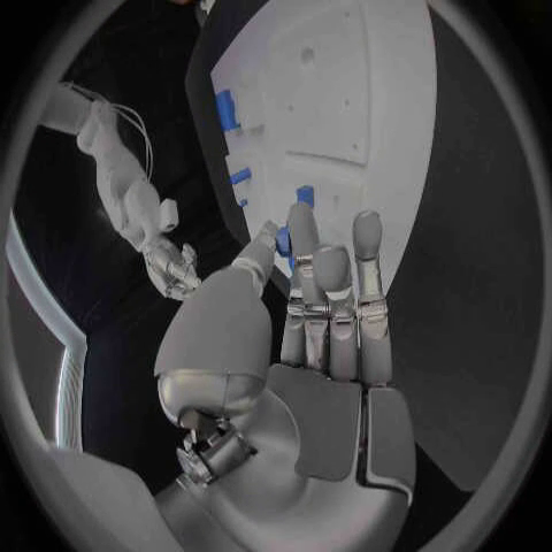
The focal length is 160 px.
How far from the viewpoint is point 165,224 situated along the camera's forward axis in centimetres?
22.6

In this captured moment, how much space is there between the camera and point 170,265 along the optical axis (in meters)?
0.24

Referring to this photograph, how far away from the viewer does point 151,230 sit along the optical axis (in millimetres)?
216

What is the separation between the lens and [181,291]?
0.28 metres

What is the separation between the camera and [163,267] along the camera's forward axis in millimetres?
238
